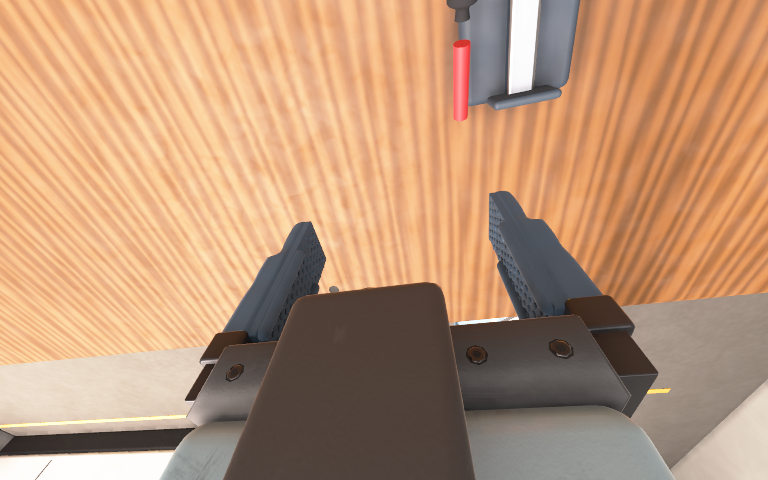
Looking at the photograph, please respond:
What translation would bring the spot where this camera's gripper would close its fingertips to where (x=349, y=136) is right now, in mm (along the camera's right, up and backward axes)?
(-58, 139, -240)

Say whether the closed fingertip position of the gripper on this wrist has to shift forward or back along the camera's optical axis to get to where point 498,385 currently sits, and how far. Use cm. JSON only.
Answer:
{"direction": "back", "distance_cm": 10.0}

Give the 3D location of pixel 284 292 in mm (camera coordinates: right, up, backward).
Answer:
(-40, -21, -114)

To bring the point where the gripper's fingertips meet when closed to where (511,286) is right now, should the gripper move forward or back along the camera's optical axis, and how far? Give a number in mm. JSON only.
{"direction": "back", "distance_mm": 38}

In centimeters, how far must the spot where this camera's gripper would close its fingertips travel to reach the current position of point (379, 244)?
34.9

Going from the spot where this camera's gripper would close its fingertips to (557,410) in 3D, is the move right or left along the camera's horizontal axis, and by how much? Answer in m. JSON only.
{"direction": "right", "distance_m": 0.024}

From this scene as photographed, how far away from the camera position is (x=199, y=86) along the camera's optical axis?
369 mm

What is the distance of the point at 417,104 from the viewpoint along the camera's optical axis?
370 millimetres

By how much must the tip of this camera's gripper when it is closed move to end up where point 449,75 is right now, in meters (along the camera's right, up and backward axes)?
(0.072, 0.197, -0.192)

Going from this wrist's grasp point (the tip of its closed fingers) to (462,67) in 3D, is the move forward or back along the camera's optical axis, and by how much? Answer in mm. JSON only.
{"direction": "forward", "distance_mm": 113}

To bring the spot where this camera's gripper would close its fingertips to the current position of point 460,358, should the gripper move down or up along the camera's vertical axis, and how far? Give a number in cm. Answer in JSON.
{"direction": "down", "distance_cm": 3.3}

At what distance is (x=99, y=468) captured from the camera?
3.268 metres

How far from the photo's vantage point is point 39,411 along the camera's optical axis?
11.036ft

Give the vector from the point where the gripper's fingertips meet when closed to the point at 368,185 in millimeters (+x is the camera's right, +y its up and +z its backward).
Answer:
(-33, 79, -282)

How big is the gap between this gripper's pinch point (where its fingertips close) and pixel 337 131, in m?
0.287

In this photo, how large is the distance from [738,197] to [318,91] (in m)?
0.636

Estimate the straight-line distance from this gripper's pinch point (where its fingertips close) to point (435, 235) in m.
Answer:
0.341

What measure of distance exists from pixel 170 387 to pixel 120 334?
116.05 inches

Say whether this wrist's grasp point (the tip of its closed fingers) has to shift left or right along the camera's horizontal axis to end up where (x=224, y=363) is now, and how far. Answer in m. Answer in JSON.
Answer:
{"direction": "left", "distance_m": 0.052}

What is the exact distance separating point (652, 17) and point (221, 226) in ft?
2.126
